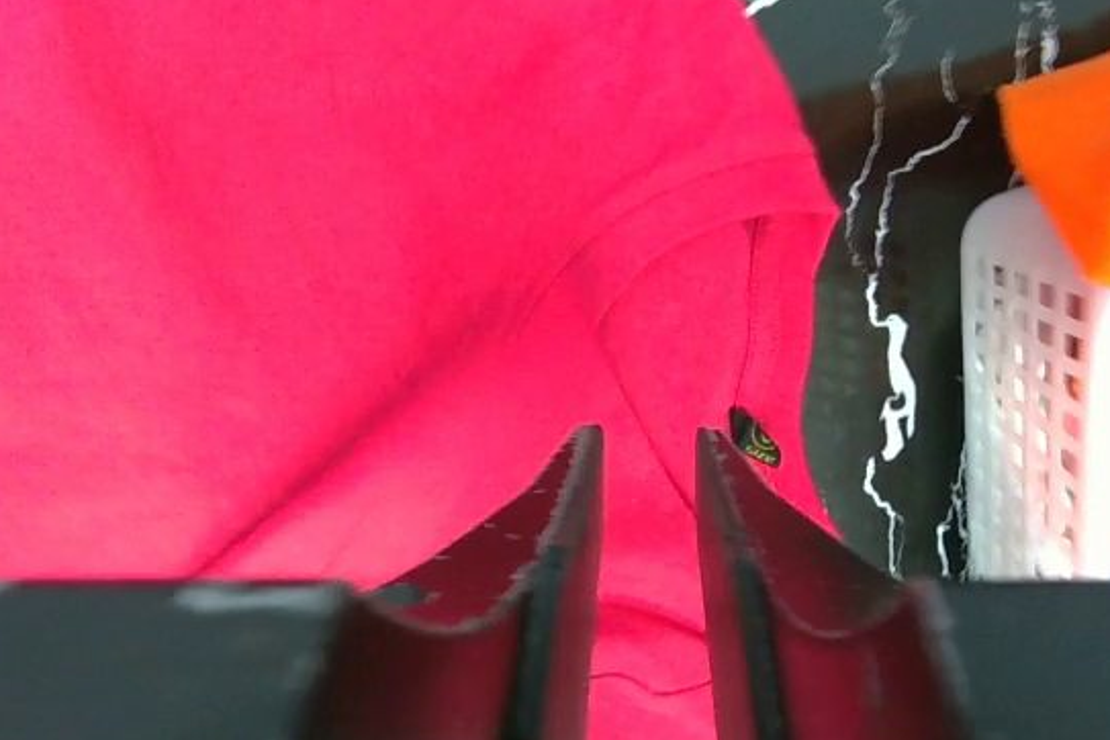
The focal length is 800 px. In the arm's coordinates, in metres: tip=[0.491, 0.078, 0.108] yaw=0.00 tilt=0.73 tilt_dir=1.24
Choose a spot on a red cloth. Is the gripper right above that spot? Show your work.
Red cloth: at (405, 170)
Going straight down, the gripper lands at: (563, 351)
Gap right in the image ≈ -0.042 m
Gap up in the image ≈ 0.053 m
Image right, in the arm's axes = (cos(yaw), sin(yaw)) = (cos(0.00), sin(0.00)) = (1.000, 0.000)
Image up, in the arm's axes = (-sin(yaw), cos(yaw)) = (0.000, 1.000)
Move = gap right × image right + gap up × image up = -0.042 × (1.000, 0.000) + 0.053 × (0.000, 1.000) = (-0.042, 0.053) m
Target = tip + move = (0.491, 0.078) + (-0.042, 0.053) = (0.449, 0.131) m
Distance to move = √((-0.042)² + 0.053²) = 0.068 m
Lined up (within 0.02 m)? 0.068 ≥ 0.02, so no
